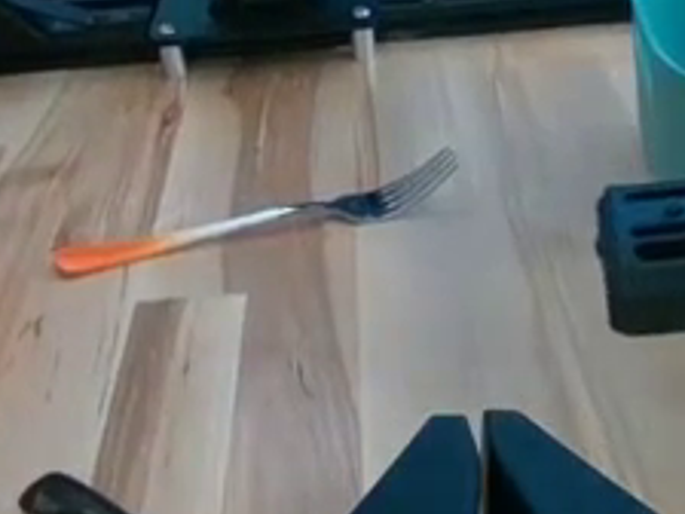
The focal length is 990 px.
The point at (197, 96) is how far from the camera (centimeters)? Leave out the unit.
53.8
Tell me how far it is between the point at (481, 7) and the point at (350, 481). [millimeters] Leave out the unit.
339
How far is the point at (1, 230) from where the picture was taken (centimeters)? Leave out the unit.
44.9
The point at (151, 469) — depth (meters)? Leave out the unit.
0.325
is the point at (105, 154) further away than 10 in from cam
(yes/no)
Yes.
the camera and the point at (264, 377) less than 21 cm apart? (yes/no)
No.
